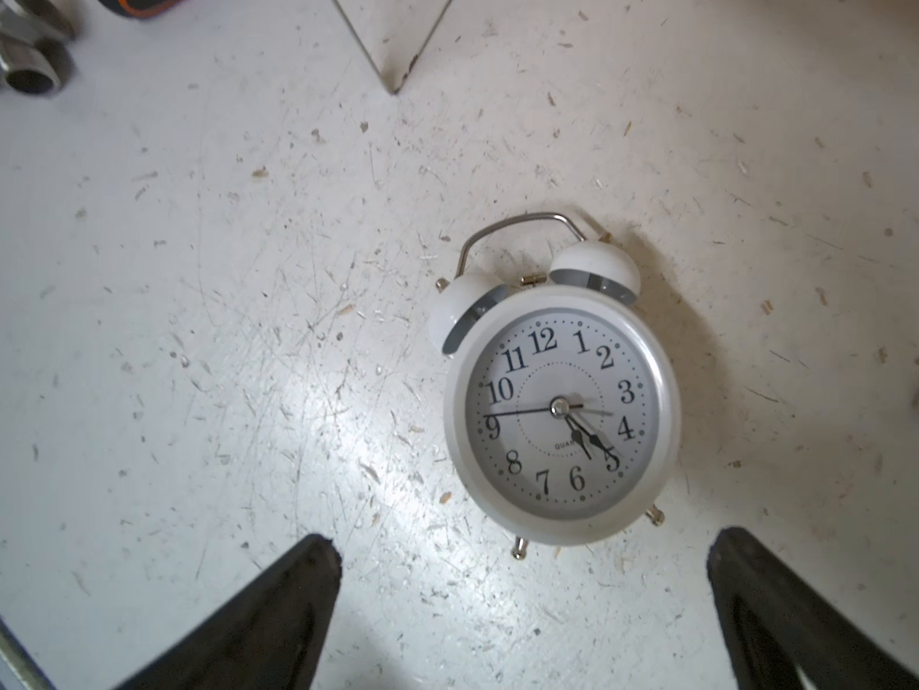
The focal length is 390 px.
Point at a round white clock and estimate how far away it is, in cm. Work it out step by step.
Location: (563, 396)
Edges: (513, 217), (593, 540)
Span in the image = sqrt((593 - 513)^2 + (540 - 217)^2) = 333 px
Real span: about 12.9 cm
Distance = focal length * real span / span in the image = 390 * 12.9 / 333 = 15.1 cm
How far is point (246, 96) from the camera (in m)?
0.188
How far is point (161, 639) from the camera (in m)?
0.181
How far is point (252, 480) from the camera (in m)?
0.181
